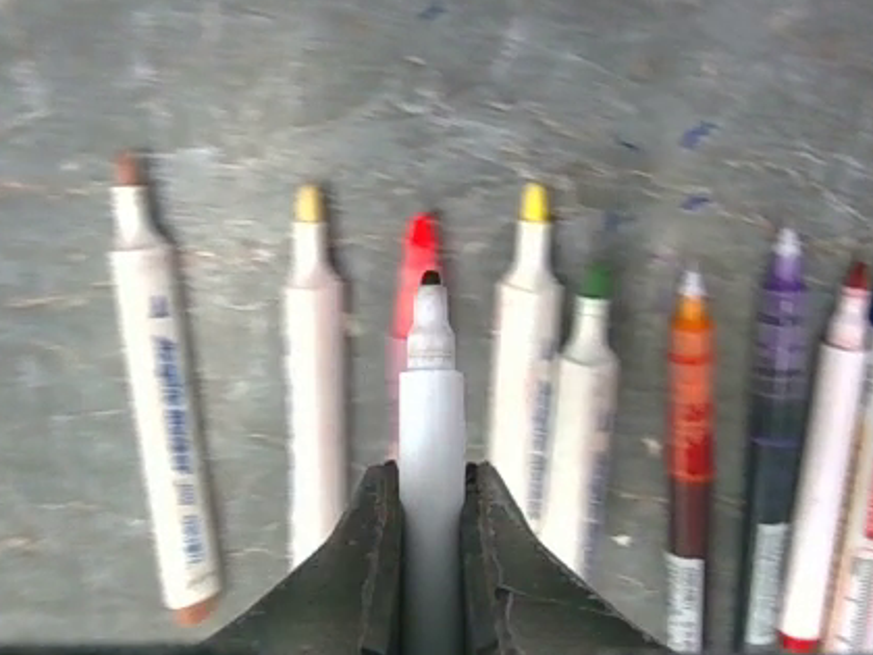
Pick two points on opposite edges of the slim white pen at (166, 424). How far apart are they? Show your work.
Real size: about 11.5 cm
Opposite edges: (125, 154), (197, 622)
Size in pixels = sqrt((197 - 125)^2 + (622 - 154)^2) = 474 px
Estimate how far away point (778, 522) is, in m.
0.194
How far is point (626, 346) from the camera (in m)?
0.195
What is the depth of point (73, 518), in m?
0.227
